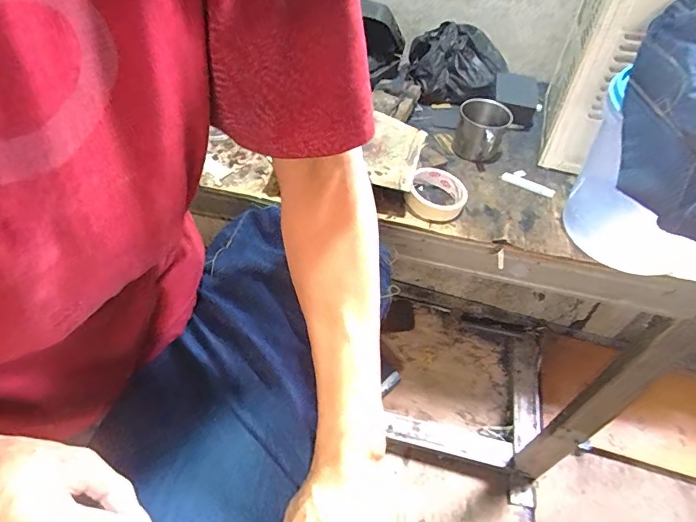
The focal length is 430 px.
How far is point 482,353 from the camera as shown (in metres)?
1.41

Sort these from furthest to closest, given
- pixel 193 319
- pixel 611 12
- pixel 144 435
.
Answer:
pixel 611 12
pixel 193 319
pixel 144 435

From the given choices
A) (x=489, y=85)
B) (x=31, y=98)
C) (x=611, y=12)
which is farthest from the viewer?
(x=489, y=85)

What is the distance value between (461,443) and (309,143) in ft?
3.76

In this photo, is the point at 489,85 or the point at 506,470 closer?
the point at 489,85

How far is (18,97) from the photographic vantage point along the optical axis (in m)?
0.18

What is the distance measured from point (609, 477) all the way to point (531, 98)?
1.05 metres

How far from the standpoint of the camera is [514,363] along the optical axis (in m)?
1.37

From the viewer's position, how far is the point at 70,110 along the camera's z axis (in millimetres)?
200

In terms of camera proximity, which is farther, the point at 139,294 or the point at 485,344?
the point at 485,344

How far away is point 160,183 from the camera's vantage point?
26.3 cm

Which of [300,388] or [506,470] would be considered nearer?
[300,388]

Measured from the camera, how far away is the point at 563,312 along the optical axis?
55.47 inches

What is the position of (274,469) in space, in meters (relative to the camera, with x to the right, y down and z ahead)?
(-0.063, 0.179, 0.371)

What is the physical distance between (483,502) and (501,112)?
991 mm

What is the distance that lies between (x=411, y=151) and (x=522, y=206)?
19.1 centimetres

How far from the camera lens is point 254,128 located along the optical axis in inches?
11.76

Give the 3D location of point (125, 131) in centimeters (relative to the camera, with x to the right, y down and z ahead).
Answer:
(-11.9, -6.9, 23.0)

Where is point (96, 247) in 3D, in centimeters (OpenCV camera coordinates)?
(-15.2, -0.8, 26.0)

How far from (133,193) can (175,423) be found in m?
0.23

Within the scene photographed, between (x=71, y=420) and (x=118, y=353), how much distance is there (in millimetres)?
63

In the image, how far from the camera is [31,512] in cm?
24.5

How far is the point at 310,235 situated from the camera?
347 millimetres
